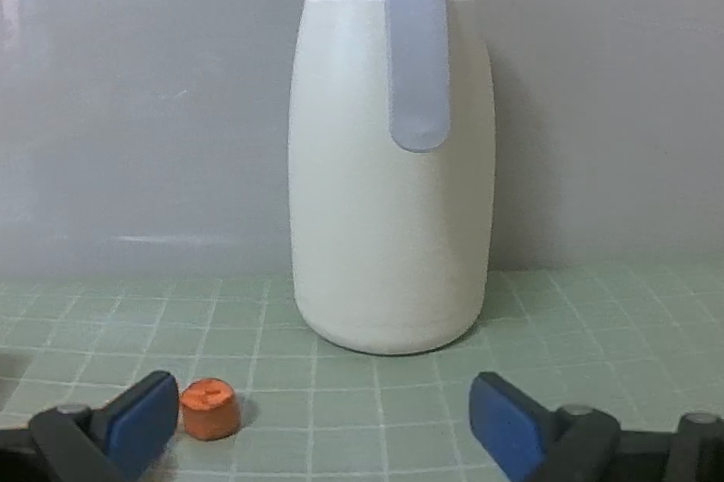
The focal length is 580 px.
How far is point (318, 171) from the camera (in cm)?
31.9
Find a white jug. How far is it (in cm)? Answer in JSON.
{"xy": [392, 89], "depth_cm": 23.9}
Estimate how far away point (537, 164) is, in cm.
42.8
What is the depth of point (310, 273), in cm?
35.1
